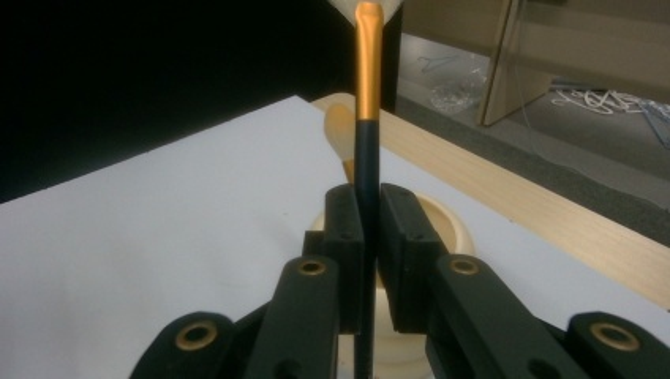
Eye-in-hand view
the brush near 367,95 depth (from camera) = 8.5 cm
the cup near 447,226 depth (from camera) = 20.7 cm
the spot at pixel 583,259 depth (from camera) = 31.7 cm
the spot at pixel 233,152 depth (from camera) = 45.5 cm
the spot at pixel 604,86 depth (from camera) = 124.0 cm
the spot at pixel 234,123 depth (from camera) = 51.3 cm
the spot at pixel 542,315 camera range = 26.0 cm
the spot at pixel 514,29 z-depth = 133.7 cm
